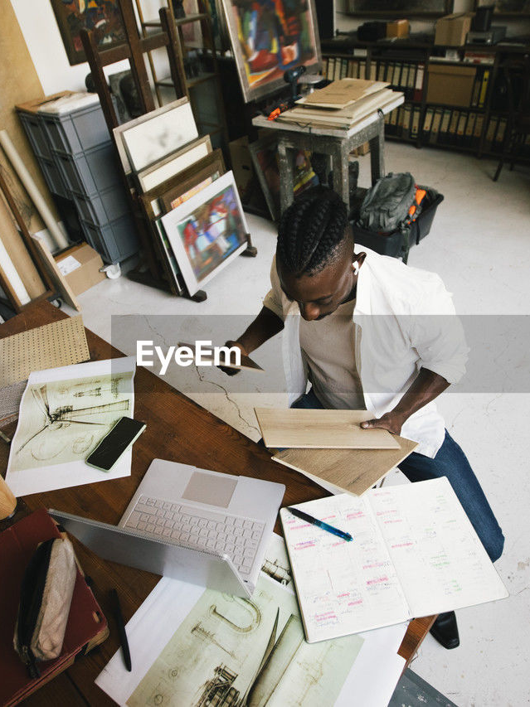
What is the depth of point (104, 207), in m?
3.107
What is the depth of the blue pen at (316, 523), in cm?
98.2
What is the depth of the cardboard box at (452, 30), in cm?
379.9
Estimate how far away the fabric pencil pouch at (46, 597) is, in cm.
76.0
